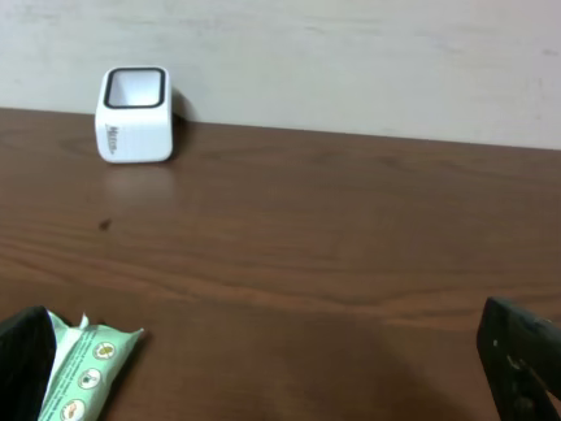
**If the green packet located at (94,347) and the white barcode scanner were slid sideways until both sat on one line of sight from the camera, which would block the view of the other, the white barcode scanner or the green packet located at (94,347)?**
The green packet

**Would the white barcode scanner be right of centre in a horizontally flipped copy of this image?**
Yes

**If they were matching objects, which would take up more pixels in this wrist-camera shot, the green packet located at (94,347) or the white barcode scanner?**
The green packet

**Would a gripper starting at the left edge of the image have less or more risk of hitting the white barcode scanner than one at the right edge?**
More

